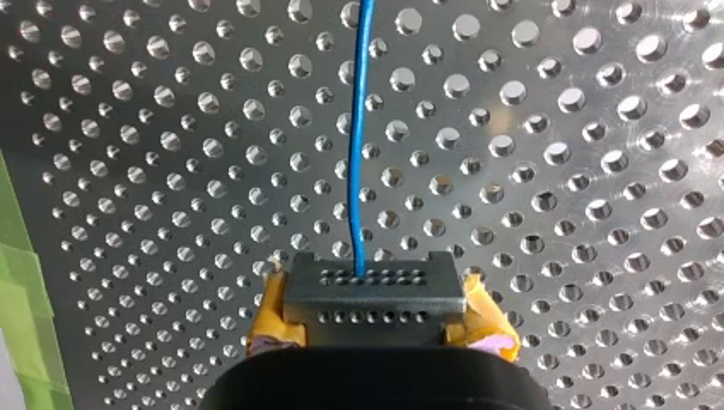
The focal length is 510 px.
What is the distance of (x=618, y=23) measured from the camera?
16.6cm

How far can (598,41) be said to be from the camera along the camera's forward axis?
6.72 inches

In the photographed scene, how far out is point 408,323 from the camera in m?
0.11

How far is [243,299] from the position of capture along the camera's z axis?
0.27m

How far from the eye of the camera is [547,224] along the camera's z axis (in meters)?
0.20

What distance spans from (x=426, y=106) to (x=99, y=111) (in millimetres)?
145

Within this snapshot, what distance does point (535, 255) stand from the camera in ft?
0.70

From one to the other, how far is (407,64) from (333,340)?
11.4cm

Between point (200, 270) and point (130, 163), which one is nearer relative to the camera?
point (130, 163)

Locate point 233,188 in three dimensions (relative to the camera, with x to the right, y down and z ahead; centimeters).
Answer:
(-5.9, -1.4, 23.3)

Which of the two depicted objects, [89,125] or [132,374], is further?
[132,374]

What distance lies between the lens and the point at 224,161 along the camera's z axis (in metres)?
0.23

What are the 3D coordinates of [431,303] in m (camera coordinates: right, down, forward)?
(0.014, 0.018, 0.110)

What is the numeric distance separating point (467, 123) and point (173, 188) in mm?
138

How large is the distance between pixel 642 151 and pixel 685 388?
0.384 feet

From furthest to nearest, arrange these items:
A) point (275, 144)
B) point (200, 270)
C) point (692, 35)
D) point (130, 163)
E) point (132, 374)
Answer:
point (132, 374)
point (200, 270)
point (130, 163)
point (275, 144)
point (692, 35)

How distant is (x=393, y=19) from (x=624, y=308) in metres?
0.15

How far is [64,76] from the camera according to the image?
0.23 meters

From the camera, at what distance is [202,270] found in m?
0.26

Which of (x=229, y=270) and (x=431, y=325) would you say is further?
(x=229, y=270)

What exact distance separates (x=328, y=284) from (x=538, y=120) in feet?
0.37

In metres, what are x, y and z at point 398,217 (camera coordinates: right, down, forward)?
(0.015, -0.001, 0.220)

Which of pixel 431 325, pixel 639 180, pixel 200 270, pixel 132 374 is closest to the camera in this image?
pixel 431 325
